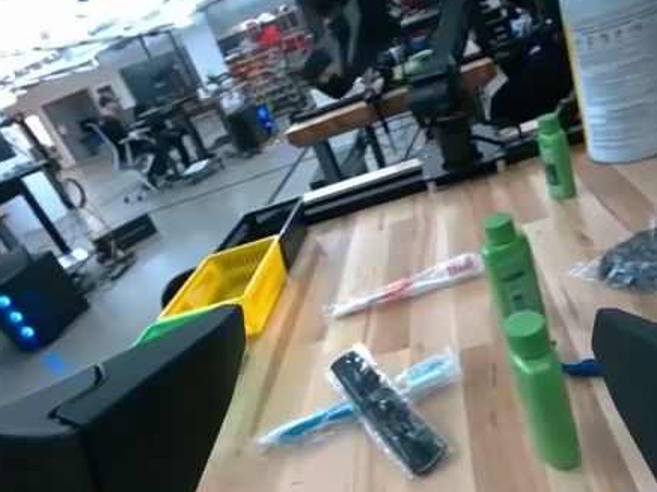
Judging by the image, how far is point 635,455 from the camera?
25.9 cm

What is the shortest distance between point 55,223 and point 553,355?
458.7cm

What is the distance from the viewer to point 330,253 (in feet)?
2.278

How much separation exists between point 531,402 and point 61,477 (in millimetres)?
256

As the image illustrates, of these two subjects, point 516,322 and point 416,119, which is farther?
point 416,119

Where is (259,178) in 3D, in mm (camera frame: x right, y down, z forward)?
(-623, -631, 4669)

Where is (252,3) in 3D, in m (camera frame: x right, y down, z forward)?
(-0.717, -2.340, 4.824)

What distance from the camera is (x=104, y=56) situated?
4861mm

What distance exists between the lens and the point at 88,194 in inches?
190.92

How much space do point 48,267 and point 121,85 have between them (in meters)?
2.288

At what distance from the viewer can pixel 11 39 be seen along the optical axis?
465.7 centimetres

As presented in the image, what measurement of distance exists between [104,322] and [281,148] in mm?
2698

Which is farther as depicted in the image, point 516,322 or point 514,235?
point 514,235

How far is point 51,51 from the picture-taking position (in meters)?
4.749

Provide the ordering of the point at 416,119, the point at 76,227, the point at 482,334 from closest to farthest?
the point at 482,334 → the point at 416,119 → the point at 76,227

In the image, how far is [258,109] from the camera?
5153mm

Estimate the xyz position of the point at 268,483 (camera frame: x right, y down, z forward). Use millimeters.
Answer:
(-43, 175, 361)

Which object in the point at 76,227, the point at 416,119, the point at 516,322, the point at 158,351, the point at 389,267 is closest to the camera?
the point at 158,351

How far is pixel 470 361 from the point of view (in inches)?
15.14

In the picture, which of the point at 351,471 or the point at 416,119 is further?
the point at 416,119

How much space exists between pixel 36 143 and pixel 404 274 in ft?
15.568

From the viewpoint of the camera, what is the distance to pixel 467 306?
0.453m

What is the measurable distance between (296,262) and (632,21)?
51.4cm
